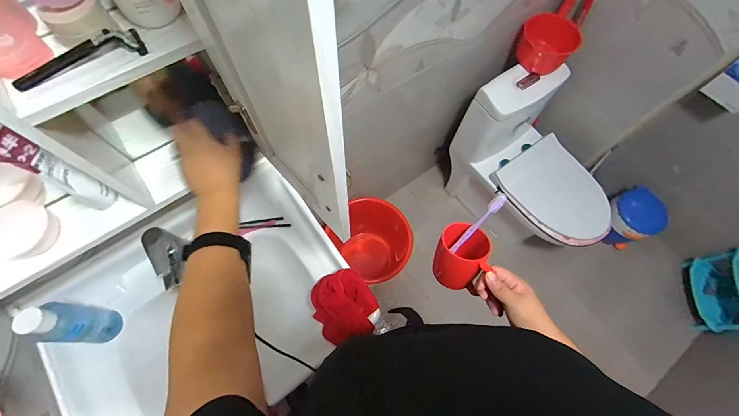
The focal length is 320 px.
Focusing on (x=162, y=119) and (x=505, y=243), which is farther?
(x=505, y=243)

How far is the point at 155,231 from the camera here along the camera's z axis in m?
0.641

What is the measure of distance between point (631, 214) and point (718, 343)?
698 millimetres

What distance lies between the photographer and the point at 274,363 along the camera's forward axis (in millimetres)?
675

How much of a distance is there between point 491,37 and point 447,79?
0.204 meters

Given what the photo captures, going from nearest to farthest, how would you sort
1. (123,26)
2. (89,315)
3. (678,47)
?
(123,26) → (89,315) → (678,47)

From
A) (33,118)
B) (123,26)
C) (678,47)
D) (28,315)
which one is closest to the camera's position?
(33,118)

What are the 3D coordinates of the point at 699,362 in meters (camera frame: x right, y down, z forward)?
(1.599, 0.748, 1.528)

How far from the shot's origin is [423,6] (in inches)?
28.46

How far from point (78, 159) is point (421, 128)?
1.307 metres

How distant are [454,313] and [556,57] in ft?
3.766

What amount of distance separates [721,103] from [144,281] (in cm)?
194.8

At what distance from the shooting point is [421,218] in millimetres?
1772

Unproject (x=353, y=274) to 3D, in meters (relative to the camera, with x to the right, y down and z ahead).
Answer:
(-0.037, 0.150, 0.716)

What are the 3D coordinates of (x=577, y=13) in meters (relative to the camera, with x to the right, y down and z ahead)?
(0.766, -0.714, 1.160)

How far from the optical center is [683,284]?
1.591 m

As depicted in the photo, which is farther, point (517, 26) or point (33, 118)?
point (517, 26)

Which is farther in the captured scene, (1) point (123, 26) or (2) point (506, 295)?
(2) point (506, 295)

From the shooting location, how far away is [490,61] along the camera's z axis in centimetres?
120.3

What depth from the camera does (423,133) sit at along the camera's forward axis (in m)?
1.517

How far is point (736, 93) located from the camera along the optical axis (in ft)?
3.604

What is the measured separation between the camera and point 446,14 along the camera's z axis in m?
0.787

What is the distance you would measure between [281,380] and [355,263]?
0.845m
